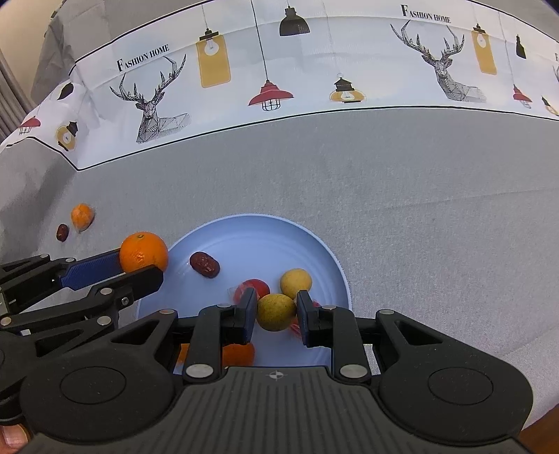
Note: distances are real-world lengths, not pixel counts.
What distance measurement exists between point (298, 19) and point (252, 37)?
9.6 cm

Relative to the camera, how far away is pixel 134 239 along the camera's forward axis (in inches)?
6.53

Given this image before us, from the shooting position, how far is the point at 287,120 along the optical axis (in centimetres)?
39.1

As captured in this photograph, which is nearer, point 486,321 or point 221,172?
point 486,321

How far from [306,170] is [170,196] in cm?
18.7

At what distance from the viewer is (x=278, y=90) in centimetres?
42.3

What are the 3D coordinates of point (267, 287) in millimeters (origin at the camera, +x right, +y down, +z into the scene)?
(-9, 47, 233)

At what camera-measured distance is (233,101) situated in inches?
17.09

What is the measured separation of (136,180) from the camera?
37.9 cm

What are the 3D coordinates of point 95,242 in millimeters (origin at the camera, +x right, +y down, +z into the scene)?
(-268, 10, 321)

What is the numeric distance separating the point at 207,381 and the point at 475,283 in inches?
10.13

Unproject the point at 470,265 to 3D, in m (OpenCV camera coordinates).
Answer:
(0.196, 0.031, 0.211)

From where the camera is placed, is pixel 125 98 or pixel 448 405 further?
pixel 125 98

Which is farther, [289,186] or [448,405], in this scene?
[289,186]

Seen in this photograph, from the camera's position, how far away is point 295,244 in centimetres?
24.9

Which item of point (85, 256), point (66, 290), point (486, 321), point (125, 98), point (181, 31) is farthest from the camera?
point (125, 98)

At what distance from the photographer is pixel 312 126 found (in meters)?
0.372

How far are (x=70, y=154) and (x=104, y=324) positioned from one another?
1.703 ft

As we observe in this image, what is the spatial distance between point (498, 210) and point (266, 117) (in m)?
0.375

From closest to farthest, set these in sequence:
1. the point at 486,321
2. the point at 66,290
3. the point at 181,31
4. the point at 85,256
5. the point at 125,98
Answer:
the point at 486,321
the point at 66,290
the point at 85,256
the point at 181,31
the point at 125,98

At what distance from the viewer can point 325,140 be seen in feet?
1.141

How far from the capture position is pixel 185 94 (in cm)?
44.2

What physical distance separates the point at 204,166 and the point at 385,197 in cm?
25.0
